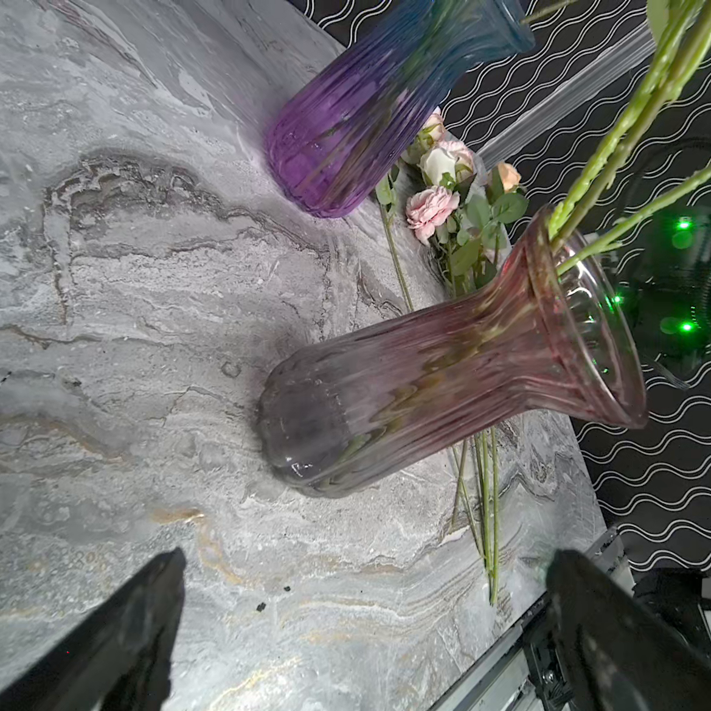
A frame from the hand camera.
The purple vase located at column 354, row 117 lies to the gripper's left.
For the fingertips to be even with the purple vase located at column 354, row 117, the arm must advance 0.32 meters.
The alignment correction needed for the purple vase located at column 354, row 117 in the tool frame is 0.02 meters to the left and 0.09 meters up.
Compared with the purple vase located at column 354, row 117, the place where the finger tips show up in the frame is lower.
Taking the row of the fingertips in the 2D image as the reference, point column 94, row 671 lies below it.
